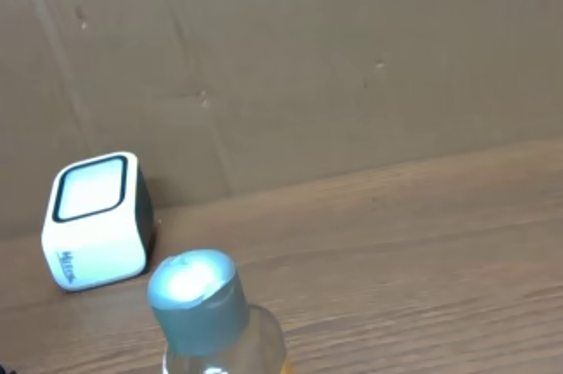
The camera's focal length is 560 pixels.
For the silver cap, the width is 3 centimeters.
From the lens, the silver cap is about 18 centimeters away.
